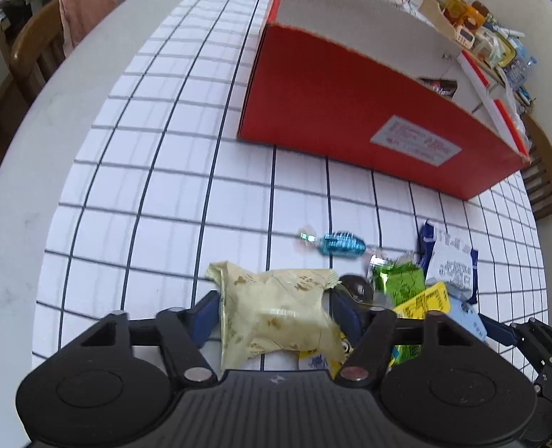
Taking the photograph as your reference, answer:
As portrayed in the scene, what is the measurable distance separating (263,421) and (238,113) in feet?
0.746

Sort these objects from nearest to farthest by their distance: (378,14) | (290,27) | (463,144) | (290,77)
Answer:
(290,27)
(290,77)
(463,144)
(378,14)

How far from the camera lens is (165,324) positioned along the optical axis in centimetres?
8.4

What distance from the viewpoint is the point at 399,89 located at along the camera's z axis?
0.139 meters

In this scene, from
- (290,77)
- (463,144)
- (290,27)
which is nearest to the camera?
(290,27)

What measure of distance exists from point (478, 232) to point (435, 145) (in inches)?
6.06

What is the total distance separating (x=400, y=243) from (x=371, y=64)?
0.490ft

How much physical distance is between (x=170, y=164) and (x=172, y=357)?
0.512 ft

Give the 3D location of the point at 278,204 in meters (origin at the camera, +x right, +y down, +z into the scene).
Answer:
(0.002, -0.014, 0.197)

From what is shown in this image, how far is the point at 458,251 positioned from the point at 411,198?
0.070m

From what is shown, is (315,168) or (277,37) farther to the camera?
(315,168)

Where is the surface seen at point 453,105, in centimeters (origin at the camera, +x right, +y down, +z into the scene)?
(12.0, -8.1, 13.8)

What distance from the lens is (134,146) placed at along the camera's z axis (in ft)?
0.608

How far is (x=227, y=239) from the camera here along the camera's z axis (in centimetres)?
17.8

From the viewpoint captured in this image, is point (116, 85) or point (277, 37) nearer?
point (277, 37)

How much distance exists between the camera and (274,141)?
8.23 inches

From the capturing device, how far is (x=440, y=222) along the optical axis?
0.238 meters

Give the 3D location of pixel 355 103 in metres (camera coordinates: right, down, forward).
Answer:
(0.053, -0.081, 0.159)

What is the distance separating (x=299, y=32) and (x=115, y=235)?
0.170 metres

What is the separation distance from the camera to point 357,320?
10.1 centimetres

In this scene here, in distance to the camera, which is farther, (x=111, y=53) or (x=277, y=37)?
(x=111, y=53)

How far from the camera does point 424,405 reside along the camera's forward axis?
0.137ft

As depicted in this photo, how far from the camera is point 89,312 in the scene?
13.5 centimetres
